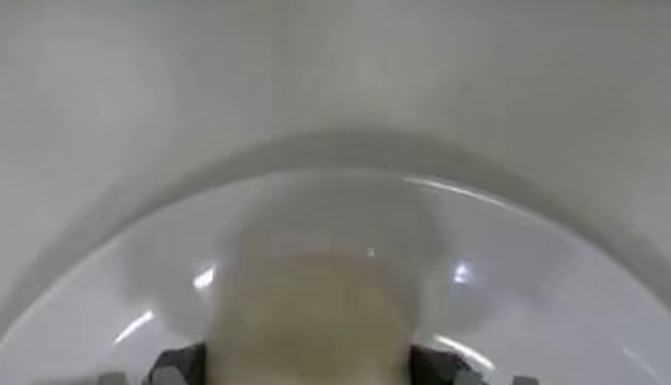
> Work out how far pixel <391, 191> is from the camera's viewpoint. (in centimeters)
~23.0 cm
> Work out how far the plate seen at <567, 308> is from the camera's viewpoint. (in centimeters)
~23.6 cm
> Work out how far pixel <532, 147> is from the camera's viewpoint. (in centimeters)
~26.1 cm
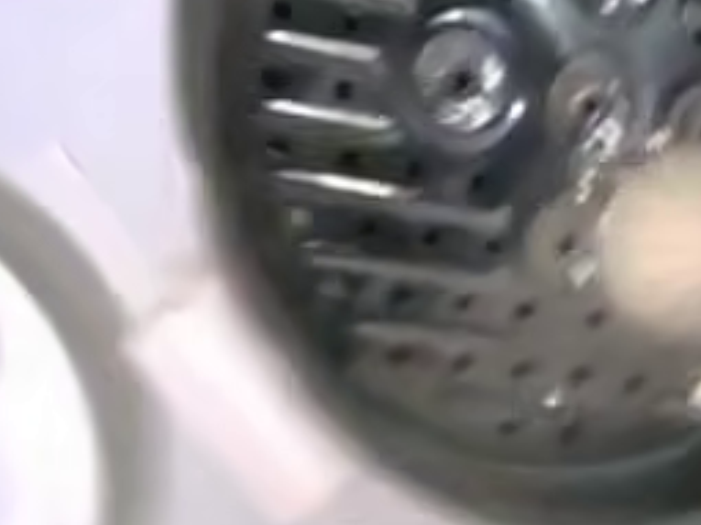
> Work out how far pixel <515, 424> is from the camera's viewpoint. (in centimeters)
~34.5 cm
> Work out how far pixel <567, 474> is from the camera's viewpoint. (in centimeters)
~32.5 cm
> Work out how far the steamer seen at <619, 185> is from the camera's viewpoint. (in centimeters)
~35.0 cm
